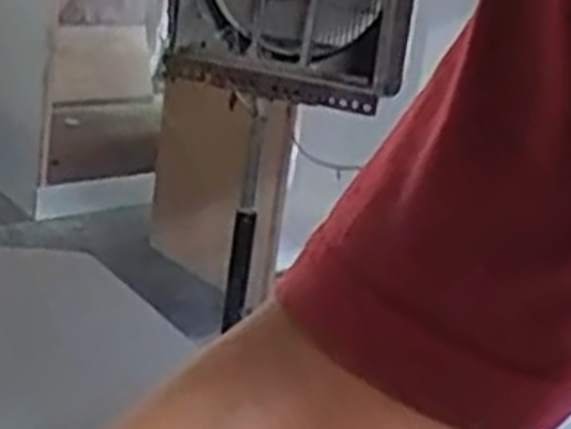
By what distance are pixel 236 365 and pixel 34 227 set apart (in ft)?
8.375

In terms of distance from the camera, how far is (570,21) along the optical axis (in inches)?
9.29

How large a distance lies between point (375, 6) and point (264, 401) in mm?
1421

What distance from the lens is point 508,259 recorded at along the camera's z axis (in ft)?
0.767

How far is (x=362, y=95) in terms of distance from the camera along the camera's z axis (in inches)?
60.93

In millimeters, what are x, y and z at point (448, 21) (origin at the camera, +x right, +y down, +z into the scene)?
(411, -487, 2603)

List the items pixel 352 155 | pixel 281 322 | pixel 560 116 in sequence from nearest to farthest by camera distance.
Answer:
pixel 560 116, pixel 281 322, pixel 352 155

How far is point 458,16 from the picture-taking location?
2684mm

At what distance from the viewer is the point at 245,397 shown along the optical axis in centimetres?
25.7

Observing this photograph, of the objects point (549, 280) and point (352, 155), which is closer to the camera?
point (549, 280)

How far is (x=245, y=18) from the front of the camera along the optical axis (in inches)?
63.82

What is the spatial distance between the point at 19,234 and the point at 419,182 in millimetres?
2565

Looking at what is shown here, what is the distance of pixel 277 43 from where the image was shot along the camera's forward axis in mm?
1642

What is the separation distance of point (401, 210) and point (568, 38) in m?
0.055

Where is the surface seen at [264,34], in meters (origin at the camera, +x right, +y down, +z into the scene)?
(-0.034, -0.286, 1.630)

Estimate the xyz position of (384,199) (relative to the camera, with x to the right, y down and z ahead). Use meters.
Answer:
(0.024, -0.004, 0.253)

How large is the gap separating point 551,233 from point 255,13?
1.423 metres

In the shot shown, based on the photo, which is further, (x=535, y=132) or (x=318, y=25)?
(x=318, y=25)

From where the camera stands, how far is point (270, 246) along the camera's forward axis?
93.28 inches

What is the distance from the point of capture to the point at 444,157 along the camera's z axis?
24.4cm

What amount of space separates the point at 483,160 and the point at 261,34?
4.652 feet

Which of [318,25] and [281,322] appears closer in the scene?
[281,322]

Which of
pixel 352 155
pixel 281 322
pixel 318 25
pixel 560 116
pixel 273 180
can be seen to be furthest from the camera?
pixel 352 155
